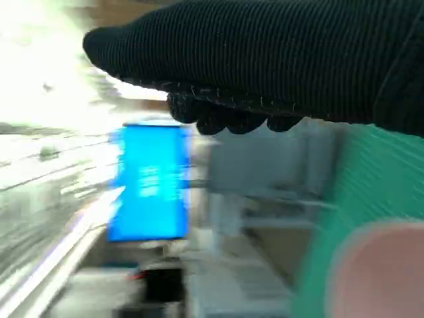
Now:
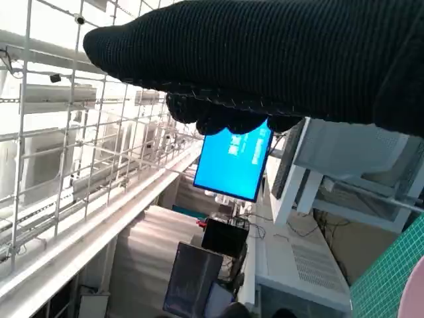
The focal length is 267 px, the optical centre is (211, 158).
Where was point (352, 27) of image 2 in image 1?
on the gripper
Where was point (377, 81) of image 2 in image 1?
on the gripper
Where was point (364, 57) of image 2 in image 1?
on the gripper
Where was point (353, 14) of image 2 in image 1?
on the gripper
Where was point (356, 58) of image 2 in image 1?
on the gripper
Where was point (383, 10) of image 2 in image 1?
on the gripper
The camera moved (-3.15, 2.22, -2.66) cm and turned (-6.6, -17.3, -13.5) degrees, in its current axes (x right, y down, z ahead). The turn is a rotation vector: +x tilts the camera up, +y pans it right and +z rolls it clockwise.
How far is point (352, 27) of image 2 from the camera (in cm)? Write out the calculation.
Same point in image 1: it moves with the camera, so can't triangulate
Estimated depth ≈ 5.2 cm
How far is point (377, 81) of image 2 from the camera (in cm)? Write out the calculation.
Same point in image 1: it moves with the camera, so can't triangulate
Estimated depth ≈ 5.2 cm
